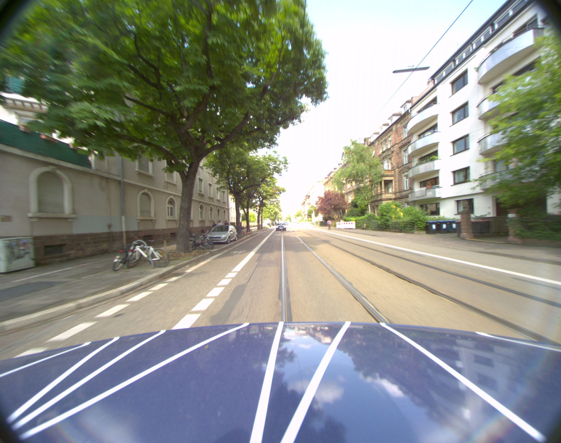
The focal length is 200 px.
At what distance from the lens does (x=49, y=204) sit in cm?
775

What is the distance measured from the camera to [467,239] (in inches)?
461

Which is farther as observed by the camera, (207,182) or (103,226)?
(207,182)

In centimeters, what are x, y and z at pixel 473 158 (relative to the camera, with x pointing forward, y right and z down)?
(1699, 1659, -566)

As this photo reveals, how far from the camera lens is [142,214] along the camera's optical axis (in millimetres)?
12880

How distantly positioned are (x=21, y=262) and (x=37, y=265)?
1161 mm

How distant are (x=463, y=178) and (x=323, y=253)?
61.2ft

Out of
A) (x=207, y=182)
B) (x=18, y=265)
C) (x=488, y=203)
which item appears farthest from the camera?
(x=207, y=182)

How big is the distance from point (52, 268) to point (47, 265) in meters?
0.41

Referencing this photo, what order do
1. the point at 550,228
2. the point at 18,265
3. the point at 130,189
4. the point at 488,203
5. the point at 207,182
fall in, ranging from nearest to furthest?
the point at 18,265, the point at 550,228, the point at 130,189, the point at 488,203, the point at 207,182

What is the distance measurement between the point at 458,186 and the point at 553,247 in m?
12.5

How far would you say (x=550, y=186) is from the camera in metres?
8.14

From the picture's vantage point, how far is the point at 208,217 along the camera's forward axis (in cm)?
2398

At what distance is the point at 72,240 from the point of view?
27.6 feet

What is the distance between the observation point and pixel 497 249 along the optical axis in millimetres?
9021

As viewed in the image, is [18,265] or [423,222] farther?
[423,222]

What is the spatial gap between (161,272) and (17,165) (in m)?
6.17

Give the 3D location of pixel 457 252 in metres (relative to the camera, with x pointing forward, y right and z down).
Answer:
(9.07, 8.11, 1.34)

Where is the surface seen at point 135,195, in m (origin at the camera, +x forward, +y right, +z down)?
(12.16, -9.02, -1.75)

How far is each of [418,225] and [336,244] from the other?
9118 millimetres

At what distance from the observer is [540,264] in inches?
254

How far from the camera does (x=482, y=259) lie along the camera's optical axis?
7.61 metres
